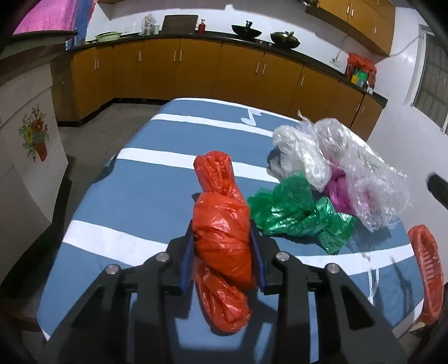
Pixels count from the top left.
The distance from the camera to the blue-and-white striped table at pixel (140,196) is 167 mm.
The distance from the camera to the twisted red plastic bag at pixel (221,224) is 98 mm.
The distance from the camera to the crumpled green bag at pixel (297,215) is 150 mm.
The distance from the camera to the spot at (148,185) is 180 mm.
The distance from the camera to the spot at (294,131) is 211 mm.
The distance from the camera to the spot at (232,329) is 78 mm.
